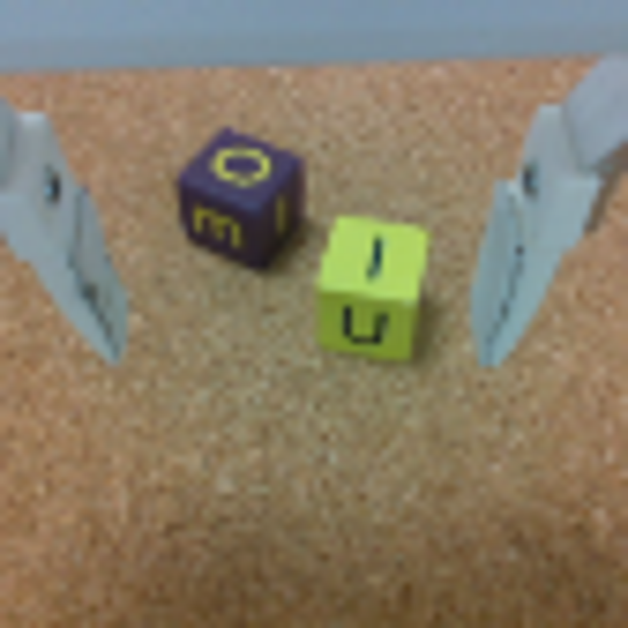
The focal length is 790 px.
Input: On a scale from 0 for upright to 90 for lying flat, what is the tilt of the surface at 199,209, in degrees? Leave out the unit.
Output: 1
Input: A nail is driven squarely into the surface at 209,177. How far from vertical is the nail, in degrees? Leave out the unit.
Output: 3
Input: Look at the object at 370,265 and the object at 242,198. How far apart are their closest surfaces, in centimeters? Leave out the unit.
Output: 1.5
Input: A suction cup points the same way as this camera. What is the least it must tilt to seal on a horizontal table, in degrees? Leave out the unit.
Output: 37
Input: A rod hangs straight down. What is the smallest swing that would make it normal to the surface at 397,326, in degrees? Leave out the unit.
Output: 89
